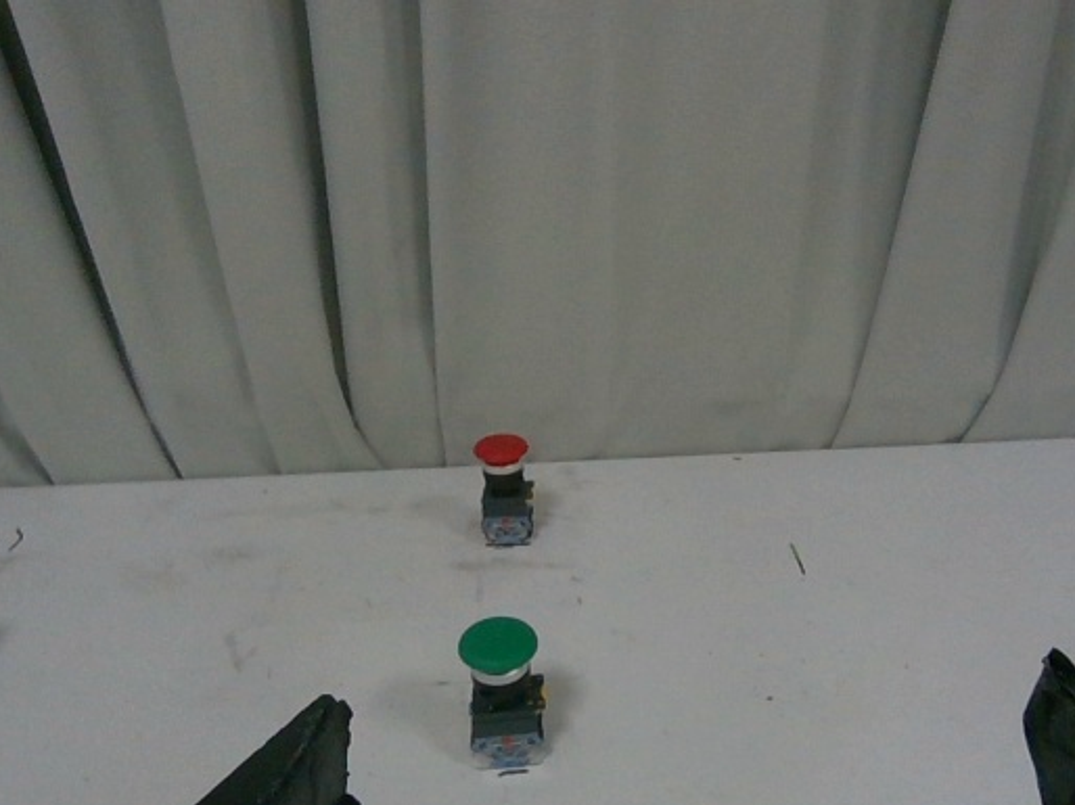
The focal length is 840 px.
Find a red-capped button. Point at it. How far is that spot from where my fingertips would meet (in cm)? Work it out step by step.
Where the fingertips would meet: at (652, 698), depth ≈ 10.0 cm
Red-capped button: at (498, 450), depth ≈ 57.8 cm
Forward = object depth - fingertip depth = 57.8 - 10.0 = 47.8 cm
Right of the fingertips ≈ -6.9 cm
Down from the fingertips ≈ -6.5 cm
Straight-line distance = √(forward² + right² + down²) = √(47.8² + (-6.9)² + (-6.5)²) = 48.7 cm
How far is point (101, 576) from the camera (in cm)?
59.0
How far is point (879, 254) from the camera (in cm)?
62.4
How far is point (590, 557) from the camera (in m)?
0.59
